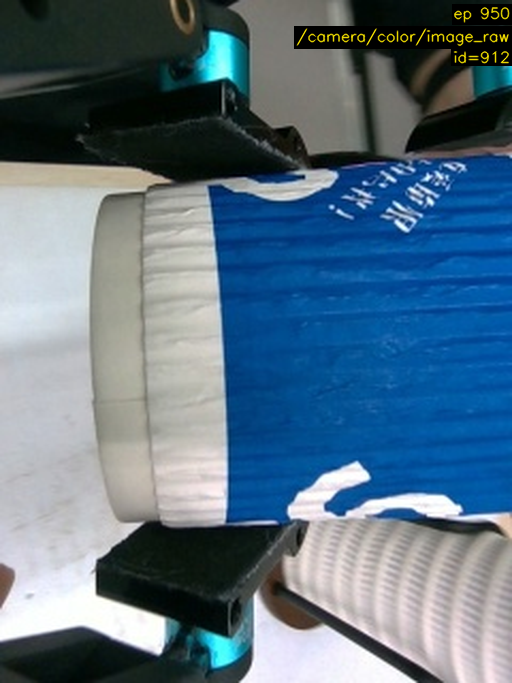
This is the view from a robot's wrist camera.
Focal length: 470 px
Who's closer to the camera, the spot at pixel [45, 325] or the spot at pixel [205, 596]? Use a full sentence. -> Of the spot at pixel [45, 325] and the spot at pixel [205, 596], nearest the camera position is the spot at pixel [205, 596].
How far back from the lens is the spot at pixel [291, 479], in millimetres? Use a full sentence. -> The range from the camera to the spot at pixel [291, 479] is 77 mm.
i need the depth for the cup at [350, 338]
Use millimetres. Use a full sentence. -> The cup at [350, 338] appears at a camera distance of 71 mm.
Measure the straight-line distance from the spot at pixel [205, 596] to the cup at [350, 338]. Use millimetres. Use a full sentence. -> The distance from the spot at pixel [205, 596] to the cup at [350, 338] is 48 mm.
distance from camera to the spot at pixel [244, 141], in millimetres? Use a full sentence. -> Relative to the camera, the spot at pixel [244, 141] sits at a depth of 78 mm.
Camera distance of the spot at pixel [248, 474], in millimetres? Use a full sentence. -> Measured from the camera, the spot at pixel [248, 474] is 77 mm away.
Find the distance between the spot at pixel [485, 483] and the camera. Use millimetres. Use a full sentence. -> The camera depth at the spot at pixel [485, 483] is 75 mm.
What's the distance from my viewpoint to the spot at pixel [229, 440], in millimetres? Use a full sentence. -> From the lens, the spot at pixel [229, 440] is about 75 mm away.
